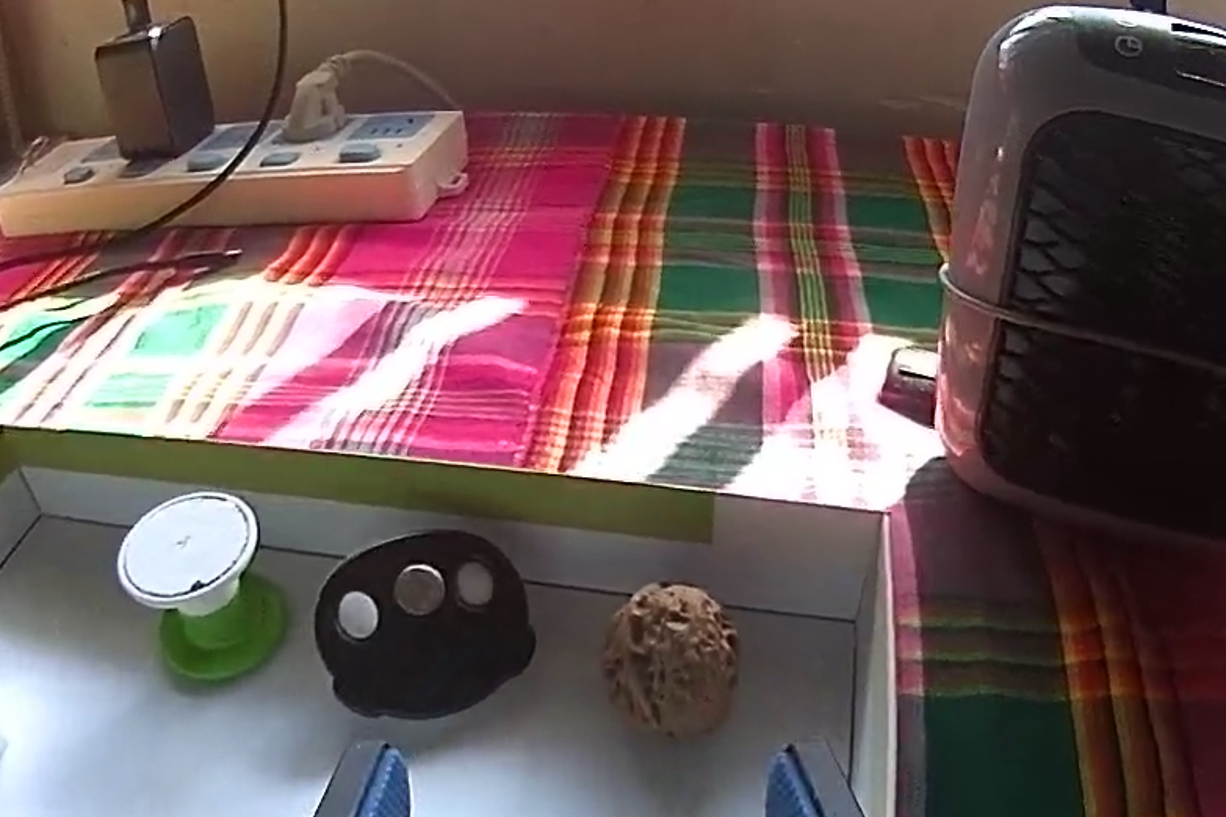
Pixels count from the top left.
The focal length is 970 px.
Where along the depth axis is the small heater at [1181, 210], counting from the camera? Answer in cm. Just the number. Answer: 16.8
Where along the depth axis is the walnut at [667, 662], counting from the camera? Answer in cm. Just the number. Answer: 18.3
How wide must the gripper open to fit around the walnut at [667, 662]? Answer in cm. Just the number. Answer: 2.7
